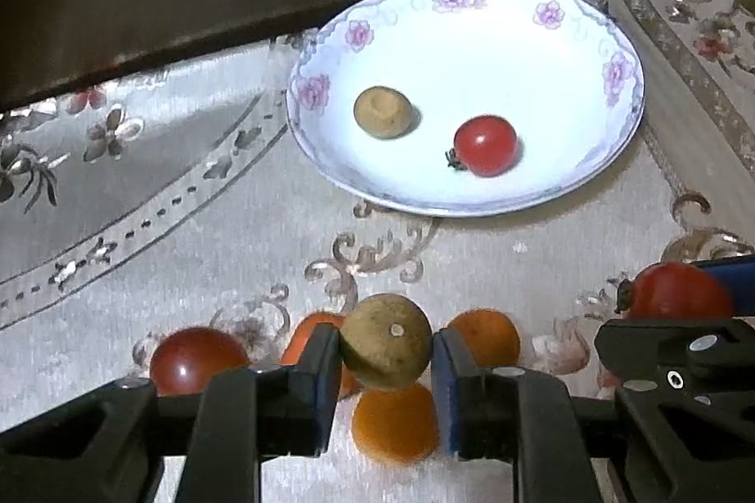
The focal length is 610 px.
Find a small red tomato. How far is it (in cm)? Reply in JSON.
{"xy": [484, 150], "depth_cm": 27.1}
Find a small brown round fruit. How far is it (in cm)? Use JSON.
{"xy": [388, 334], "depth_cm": 14.1}
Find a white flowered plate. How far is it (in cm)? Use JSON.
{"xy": [520, 50], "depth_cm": 33.5}
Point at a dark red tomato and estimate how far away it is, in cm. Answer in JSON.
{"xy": [188, 356], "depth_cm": 20.9}
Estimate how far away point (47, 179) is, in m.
0.333
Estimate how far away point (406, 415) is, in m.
0.199
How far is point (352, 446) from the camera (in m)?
0.218
